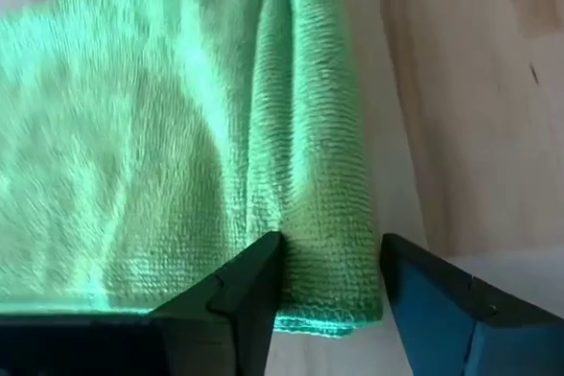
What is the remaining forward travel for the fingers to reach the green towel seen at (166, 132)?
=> 38 mm
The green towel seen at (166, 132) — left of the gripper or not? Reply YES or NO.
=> YES
